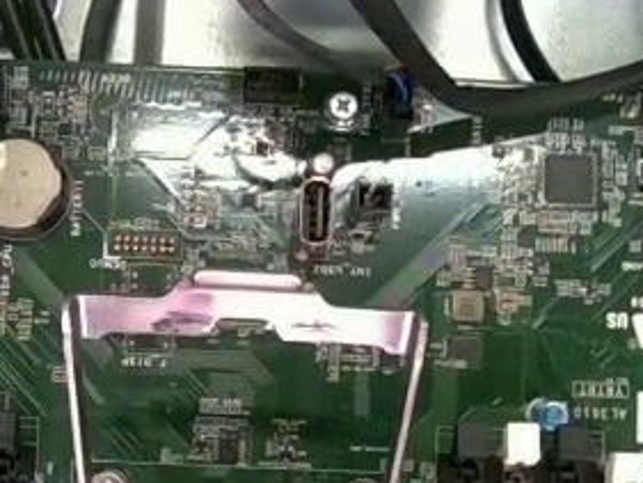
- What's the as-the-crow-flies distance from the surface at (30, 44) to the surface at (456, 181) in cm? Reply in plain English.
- The distance separating the surface at (30, 44) and the surface at (456, 181) is roughly 10.5 cm.
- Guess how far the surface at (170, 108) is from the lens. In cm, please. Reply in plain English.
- In this image, the depth of the surface at (170, 108) is roughly 20.9 cm.
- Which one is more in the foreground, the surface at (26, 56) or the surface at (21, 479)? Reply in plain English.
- Of the surface at (26, 56) and the surface at (21, 479), the lower depth value goes to the surface at (21, 479).
